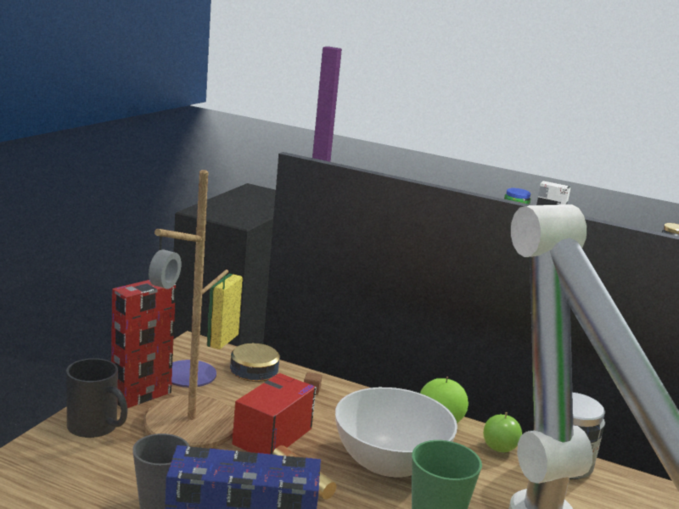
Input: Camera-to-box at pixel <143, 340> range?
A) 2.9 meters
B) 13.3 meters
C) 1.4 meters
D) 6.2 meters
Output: C) 1.4 meters
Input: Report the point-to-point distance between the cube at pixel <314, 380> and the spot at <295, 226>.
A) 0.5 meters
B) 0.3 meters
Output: A) 0.5 meters
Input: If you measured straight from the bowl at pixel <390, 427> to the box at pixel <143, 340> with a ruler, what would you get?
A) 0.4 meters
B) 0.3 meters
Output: A) 0.4 meters
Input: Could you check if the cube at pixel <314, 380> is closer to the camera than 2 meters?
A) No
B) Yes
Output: B) Yes
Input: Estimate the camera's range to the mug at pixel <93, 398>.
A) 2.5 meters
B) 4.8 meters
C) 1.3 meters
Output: C) 1.3 meters
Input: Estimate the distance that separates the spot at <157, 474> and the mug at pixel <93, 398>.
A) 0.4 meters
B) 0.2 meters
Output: B) 0.2 meters
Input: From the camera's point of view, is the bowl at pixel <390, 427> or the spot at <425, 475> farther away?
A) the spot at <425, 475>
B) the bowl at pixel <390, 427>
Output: B) the bowl at pixel <390, 427>
